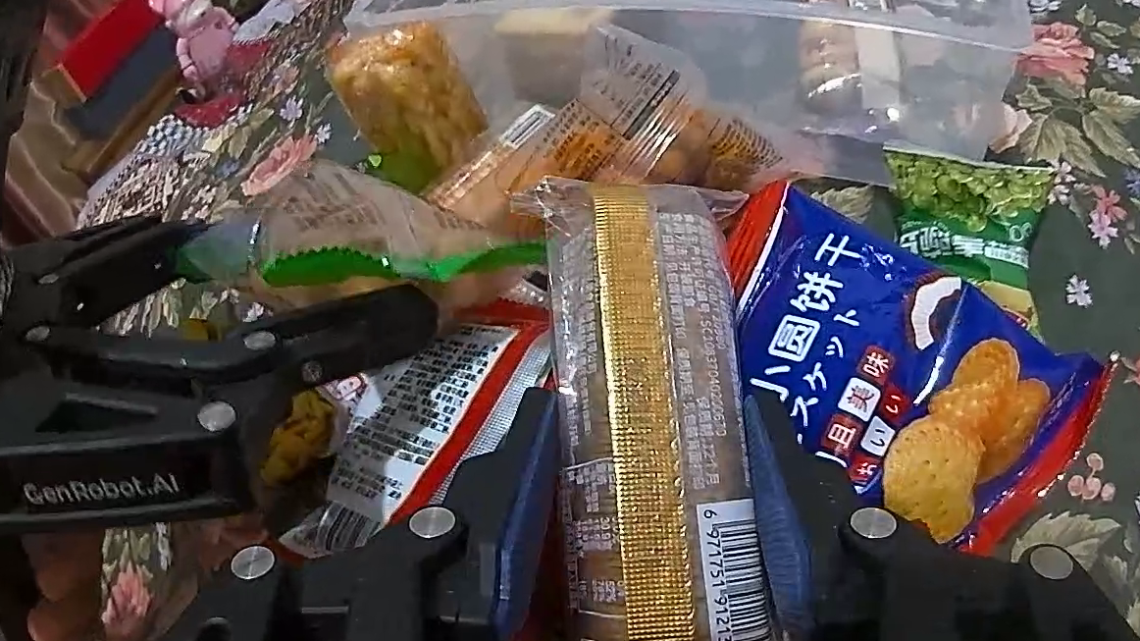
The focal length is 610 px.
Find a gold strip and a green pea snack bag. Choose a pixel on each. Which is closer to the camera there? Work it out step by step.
Gold strip: pixel (633, 322), depth ≈ 11.2 cm
Green pea snack bag: pixel (970, 216), depth ≈ 15.5 cm
Comparison: 11.2 < 15.5
Answer: gold strip
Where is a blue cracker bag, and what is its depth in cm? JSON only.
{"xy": [856, 331], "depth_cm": 12.3}
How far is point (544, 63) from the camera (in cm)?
20.8
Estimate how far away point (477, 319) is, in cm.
16.8
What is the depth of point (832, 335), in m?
0.124
